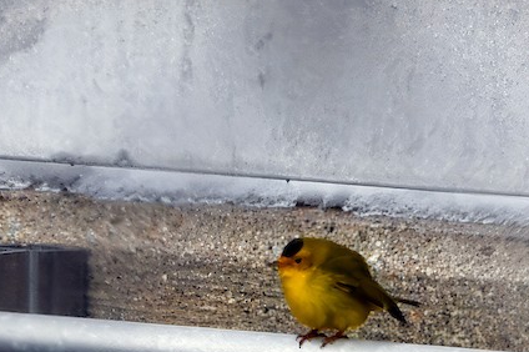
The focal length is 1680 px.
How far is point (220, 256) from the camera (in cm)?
140.2
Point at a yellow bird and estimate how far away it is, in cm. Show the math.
Position in the image: (331, 288)
Edges: (278, 259), (404, 323)
Size in the image = √((404 − 278)² + (323 − 259)²) = 141 px
Real size ≈ 9.4 cm
Distance from the camera = focal length × real size ÷ size in the image = 1680 × 9.4 ÷ 141 = 112.0 cm
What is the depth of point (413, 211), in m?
1.363
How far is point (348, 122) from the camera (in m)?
1.313
